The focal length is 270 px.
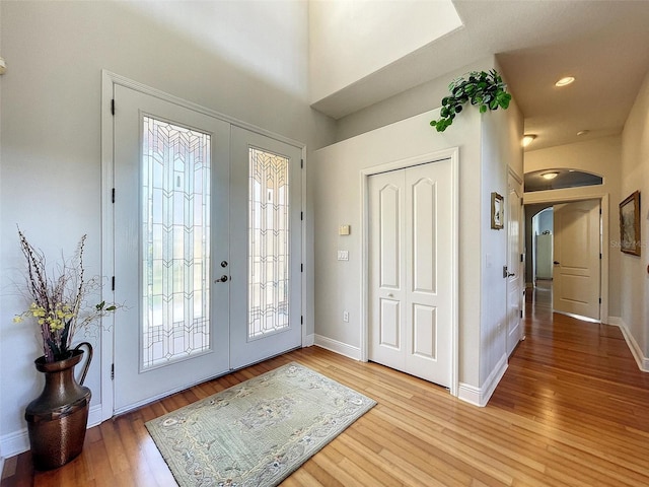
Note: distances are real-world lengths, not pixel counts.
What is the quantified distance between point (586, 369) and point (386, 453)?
2.61 m

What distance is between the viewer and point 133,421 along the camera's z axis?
2.04 metres

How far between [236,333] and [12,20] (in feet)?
9.10

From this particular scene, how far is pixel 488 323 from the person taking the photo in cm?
241

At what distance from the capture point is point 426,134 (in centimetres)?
252

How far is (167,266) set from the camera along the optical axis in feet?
7.72

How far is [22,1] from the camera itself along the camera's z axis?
175cm

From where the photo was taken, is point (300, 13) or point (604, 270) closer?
point (300, 13)

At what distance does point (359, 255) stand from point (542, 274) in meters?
9.88

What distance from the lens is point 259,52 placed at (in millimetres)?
3053

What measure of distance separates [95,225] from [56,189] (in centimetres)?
32

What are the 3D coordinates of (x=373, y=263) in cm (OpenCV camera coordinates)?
(54, 22, 303)

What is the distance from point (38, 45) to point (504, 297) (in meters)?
4.38

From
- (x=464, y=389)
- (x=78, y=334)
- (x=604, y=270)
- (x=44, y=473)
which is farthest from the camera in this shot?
(x=604, y=270)

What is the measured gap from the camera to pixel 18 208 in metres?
1.74

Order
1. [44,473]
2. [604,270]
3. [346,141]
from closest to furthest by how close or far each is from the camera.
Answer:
[44,473] < [346,141] < [604,270]

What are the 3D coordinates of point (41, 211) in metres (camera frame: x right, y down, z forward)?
(-1.87, -0.21, 1.81)

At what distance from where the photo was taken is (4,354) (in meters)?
1.69

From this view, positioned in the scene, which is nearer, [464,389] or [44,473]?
[44,473]

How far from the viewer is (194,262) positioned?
2500 millimetres

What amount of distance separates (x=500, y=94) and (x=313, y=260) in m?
2.51

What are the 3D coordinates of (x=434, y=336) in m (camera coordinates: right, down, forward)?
(1.02, 0.86, 2.54)

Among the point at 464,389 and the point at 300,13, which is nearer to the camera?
the point at 464,389
